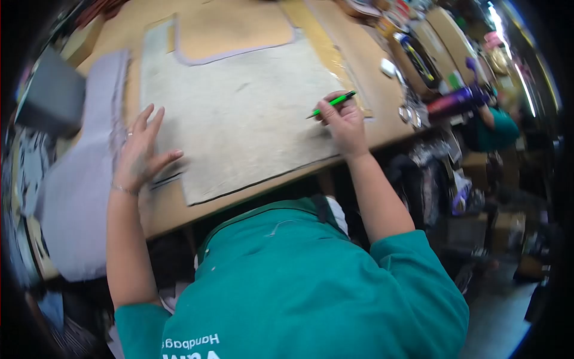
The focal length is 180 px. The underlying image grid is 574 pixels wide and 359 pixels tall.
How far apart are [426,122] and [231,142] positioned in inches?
20.62

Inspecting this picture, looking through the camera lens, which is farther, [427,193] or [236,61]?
[427,193]

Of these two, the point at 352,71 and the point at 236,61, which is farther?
the point at 352,71

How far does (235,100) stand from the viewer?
30.0 centimetres

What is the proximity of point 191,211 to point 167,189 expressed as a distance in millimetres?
58

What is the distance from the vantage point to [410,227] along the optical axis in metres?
0.265

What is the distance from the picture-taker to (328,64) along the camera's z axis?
0.341m

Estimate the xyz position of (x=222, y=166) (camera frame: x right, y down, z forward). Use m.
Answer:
(-0.103, -0.028, 0.290)

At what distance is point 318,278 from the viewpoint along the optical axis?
0.536 feet

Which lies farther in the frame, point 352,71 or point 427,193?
point 427,193

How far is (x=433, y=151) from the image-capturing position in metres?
0.456

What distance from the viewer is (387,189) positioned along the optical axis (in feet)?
0.871

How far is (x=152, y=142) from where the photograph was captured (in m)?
0.214

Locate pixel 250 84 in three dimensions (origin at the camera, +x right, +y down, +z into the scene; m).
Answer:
(-0.065, -0.184, 0.306)

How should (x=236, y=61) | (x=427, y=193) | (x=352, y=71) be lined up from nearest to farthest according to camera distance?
1. (x=236, y=61)
2. (x=352, y=71)
3. (x=427, y=193)

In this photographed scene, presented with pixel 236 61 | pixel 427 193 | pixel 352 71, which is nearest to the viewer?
pixel 236 61

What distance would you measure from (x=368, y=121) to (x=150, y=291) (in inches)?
20.31

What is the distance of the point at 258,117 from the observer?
1.006 feet

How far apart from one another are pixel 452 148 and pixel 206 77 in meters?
1.206

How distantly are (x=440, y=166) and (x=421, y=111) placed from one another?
10.55 inches

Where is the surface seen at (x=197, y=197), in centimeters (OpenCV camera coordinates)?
(-14.4, 2.3, 27.9)

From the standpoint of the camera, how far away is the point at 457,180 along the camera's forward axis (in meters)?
0.599

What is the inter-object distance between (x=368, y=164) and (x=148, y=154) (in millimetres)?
325
